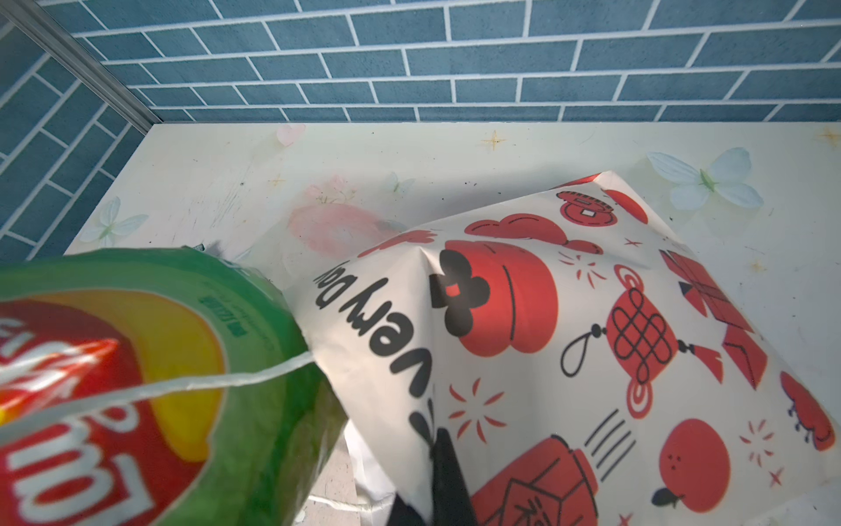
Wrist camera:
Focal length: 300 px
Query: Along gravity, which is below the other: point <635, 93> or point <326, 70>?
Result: point <635, 93>
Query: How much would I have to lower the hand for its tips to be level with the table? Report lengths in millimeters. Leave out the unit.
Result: 208
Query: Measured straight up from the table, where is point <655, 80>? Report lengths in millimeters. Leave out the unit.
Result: 36
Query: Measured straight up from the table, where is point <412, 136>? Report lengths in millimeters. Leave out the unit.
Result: 0
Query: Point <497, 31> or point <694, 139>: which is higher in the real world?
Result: point <497, 31>
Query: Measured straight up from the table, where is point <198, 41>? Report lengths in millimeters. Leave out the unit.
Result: 106
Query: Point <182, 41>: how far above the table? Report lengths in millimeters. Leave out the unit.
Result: 107
